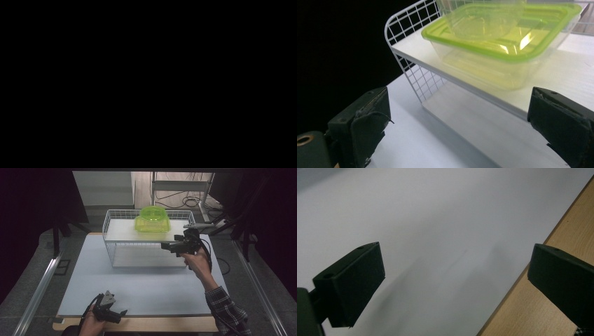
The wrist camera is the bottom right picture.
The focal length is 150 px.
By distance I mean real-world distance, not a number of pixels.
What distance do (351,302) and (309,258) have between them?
0.304 feet

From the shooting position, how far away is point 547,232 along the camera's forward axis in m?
0.147

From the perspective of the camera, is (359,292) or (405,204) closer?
(359,292)

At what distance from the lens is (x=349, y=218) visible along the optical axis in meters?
0.143

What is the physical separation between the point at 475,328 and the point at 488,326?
0.64 inches

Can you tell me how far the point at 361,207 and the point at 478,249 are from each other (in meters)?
0.121

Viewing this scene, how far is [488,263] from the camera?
0.422 ft

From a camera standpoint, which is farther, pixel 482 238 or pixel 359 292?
pixel 482 238

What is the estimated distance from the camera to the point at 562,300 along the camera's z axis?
0.072 metres

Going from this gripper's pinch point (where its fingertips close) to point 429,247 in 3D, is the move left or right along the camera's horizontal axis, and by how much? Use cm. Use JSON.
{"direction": "left", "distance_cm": 2.4}

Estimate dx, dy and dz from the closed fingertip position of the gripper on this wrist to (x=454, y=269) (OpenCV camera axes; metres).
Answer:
(-0.003, 0.013, 0.013)

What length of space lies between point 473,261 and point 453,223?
42mm

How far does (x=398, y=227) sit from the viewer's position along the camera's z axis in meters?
0.140

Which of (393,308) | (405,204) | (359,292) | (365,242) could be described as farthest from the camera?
(405,204)

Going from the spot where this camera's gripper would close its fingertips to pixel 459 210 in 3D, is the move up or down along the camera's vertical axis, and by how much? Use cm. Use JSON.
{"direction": "up", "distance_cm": 4.4}

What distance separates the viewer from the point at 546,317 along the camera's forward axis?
12.2 centimetres

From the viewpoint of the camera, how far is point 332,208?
0.481 ft

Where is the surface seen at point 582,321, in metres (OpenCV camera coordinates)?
(0.057, 0.029, 0.063)

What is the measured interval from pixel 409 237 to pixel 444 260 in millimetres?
38

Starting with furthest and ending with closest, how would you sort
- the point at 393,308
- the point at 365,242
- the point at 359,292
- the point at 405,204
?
the point at 405,204, the point at 365,242, the point at 393,308, the point at 359,292

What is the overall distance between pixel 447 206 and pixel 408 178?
0.193ft

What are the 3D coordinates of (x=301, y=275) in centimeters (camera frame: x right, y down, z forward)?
(-11.2, 1.8, 11.7)

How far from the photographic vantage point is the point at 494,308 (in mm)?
113

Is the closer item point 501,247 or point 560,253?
point 560,253

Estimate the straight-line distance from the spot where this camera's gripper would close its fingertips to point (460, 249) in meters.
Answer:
0.022

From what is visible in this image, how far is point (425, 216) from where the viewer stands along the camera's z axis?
147 mm

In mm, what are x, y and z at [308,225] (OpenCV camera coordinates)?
(-126, -25, 138)
